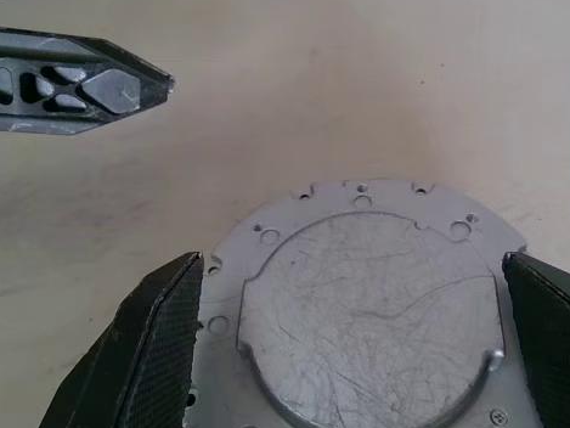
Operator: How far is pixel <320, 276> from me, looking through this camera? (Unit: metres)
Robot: 0.105
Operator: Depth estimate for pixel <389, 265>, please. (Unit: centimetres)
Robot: 10.4
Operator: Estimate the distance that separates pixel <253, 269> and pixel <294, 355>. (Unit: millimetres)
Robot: 24
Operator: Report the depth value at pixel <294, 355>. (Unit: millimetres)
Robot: 94
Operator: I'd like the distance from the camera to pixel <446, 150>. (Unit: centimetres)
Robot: 19.5
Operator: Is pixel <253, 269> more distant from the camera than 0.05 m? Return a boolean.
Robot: true
